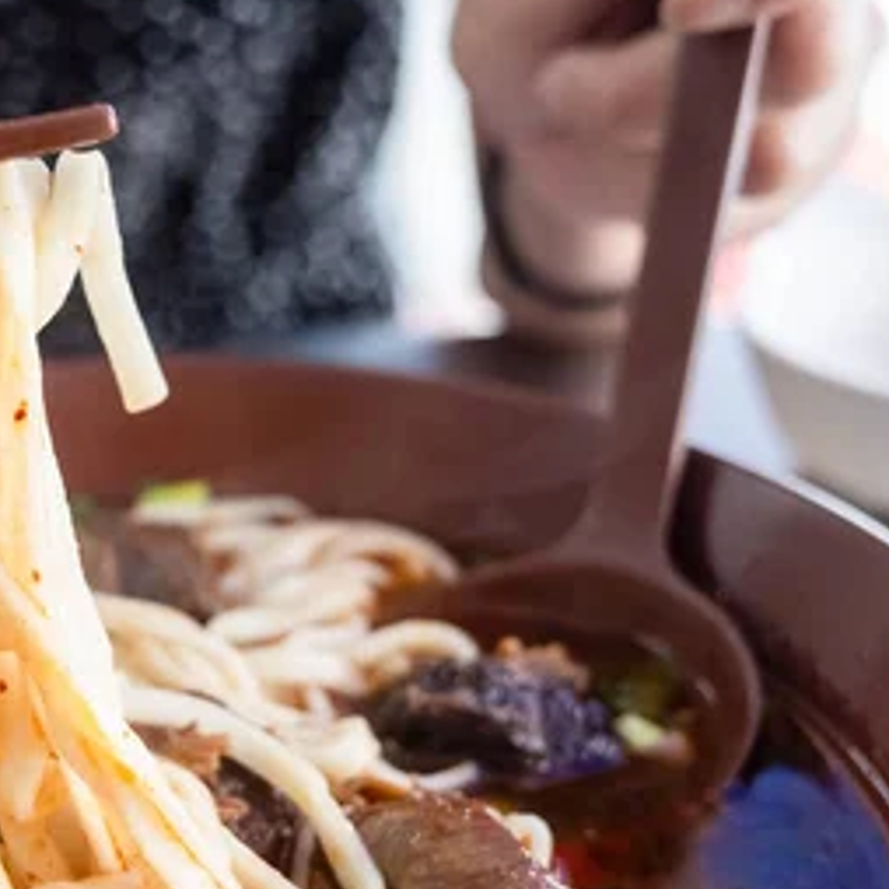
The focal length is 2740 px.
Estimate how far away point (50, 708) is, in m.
0.363
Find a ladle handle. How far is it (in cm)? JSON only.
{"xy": [670, 285], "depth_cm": 44.1}
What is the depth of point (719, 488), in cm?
44.1
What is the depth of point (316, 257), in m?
0.696
